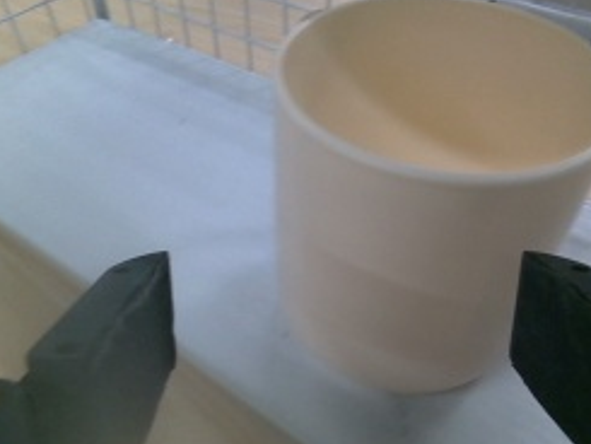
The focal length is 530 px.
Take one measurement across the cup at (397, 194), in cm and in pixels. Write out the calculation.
True span ≈ 11.9 cm
Edge pixels: (316, 353), (495, 5)
Apparent span = √((495 - 316)² + (353 - 5)²) = 391 px
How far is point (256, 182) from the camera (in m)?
0.235
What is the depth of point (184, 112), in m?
0.273
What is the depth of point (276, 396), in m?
0.167
